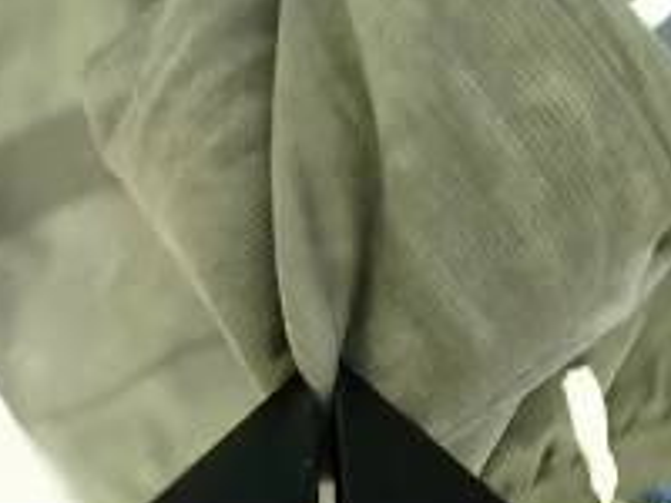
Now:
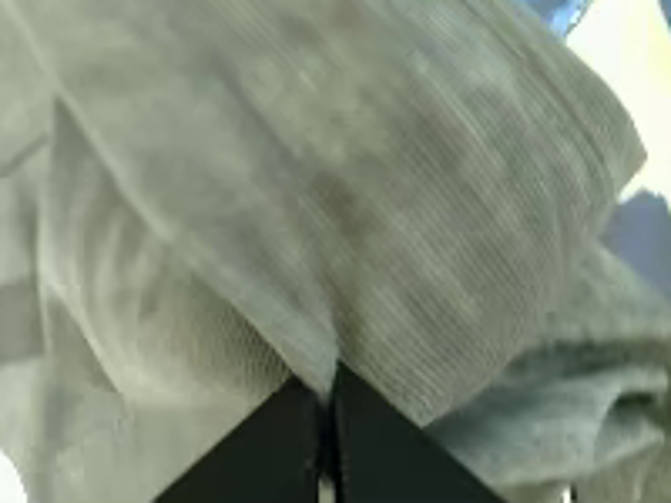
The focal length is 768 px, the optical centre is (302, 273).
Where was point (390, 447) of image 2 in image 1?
on the gripper
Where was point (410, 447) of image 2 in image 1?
on the gripper
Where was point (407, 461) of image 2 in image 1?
on the gripper
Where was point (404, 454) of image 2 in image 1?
on the gripper
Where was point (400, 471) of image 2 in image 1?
on the gripper
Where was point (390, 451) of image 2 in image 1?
on the gripper
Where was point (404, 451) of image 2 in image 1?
on the gripper
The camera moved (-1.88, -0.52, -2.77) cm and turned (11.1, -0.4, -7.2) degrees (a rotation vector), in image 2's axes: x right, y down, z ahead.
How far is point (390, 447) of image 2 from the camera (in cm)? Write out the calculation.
In image 1: it moves with the camera, so can't triangulate
Depth ~ 14.2 cm
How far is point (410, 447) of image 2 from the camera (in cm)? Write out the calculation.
In image 1: it moves with the camera, so can't triangulate
Depth ~ 14.2 cm
